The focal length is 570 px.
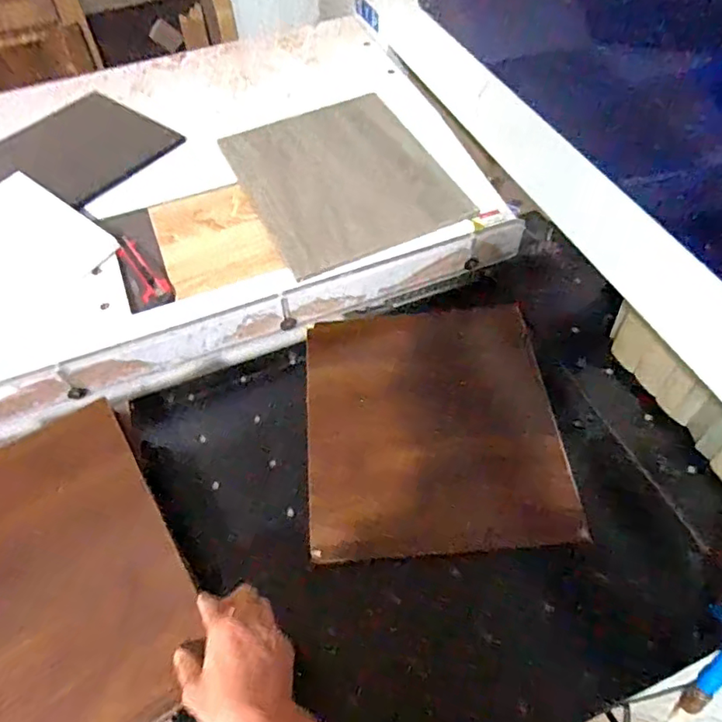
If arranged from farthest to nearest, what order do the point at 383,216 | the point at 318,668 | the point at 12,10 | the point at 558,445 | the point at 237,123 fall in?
the point at 12,10
the point at 237,123
the point at 383,216
the point at 558,445
the point at 318,668

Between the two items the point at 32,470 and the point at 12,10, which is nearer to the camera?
the point at 32,470

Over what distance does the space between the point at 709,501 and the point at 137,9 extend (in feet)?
6.925

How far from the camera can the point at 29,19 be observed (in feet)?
5.793

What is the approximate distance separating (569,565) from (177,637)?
0.453m

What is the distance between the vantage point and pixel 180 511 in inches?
28.85

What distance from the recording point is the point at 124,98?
1.039 meters

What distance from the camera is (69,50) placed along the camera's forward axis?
1.830m

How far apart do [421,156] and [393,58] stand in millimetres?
328

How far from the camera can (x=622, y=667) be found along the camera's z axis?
2.035ft

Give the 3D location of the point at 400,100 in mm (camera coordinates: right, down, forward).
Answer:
(72, -467, 1015)

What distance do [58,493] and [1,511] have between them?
2.55 inches

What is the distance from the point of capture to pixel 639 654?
62.2 cm

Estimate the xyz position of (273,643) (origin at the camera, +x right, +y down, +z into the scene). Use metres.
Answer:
(-0.078, 0.253, 0.506)

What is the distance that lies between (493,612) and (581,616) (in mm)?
99

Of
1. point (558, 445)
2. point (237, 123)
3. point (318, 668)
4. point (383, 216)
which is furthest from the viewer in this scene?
point (237, 123)

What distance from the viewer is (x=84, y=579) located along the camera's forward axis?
59.6 cm

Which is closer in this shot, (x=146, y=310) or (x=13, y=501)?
(x=13, y=501)

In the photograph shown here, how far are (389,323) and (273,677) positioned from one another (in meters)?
0.554

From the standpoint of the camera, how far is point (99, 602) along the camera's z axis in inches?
22.76

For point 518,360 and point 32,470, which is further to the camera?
point 518,360

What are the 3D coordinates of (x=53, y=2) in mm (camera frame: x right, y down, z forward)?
(-954, -1113, 1761)

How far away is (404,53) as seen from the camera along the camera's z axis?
1.054 meters
